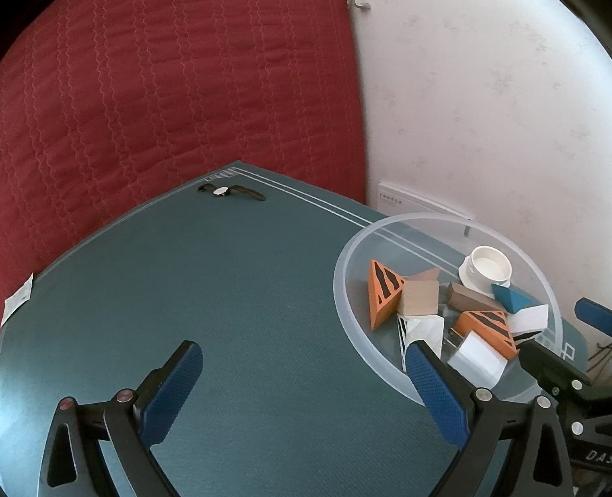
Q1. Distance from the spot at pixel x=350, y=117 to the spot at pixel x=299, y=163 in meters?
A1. 0.274 m

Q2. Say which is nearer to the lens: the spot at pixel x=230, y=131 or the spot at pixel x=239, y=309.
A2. the spot at pixel x=239, y=309

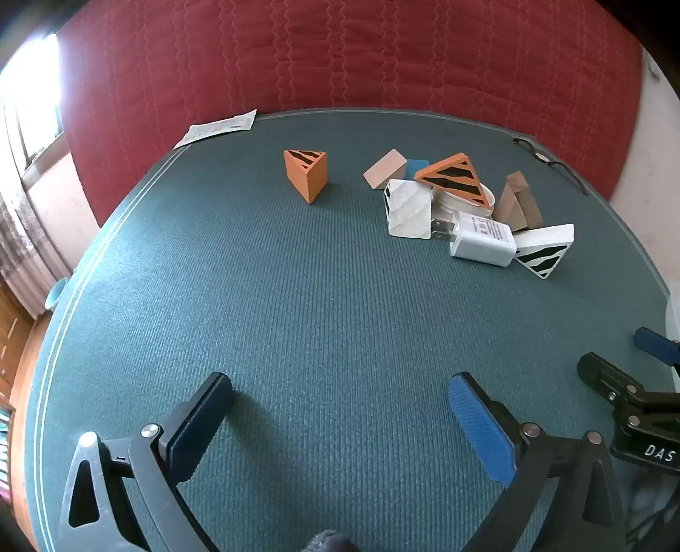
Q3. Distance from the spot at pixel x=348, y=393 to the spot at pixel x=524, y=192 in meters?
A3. 0.177 m

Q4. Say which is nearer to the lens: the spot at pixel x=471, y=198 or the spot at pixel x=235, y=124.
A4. the spot at pixel x=471, y=198

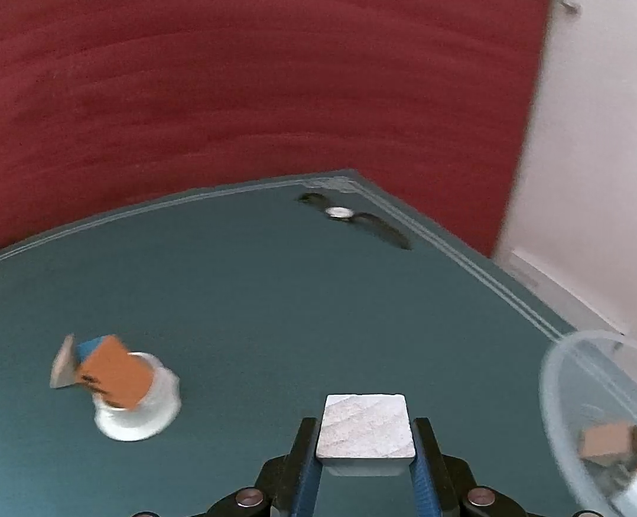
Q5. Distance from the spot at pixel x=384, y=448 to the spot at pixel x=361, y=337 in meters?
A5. 0.194 m

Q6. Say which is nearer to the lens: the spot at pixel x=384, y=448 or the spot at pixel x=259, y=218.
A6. the spot at pixel x=384, y=448

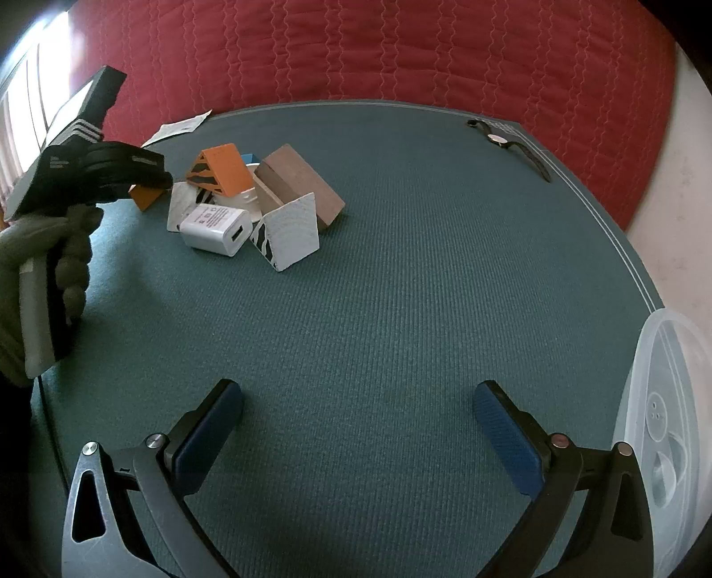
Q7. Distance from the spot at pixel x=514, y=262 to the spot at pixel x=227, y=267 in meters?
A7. 0.183 m

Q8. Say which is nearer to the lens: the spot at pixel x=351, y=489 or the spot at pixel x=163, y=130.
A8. the spot at pixel x=351, y=489

